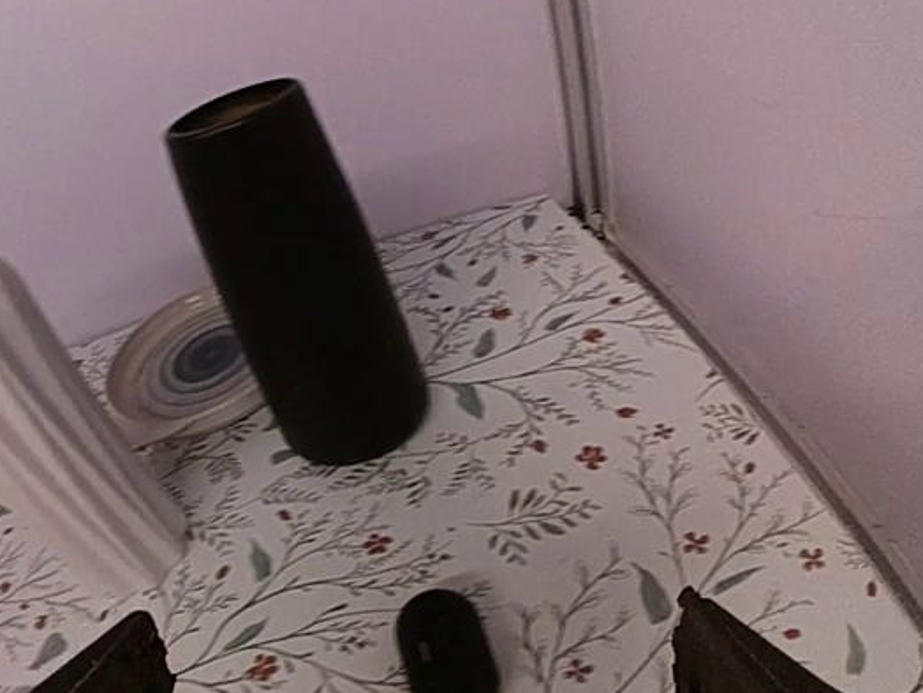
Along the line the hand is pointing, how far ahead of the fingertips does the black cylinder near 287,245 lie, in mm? ~202 mm
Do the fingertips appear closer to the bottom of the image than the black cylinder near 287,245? yes
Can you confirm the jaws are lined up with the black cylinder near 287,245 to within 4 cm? no
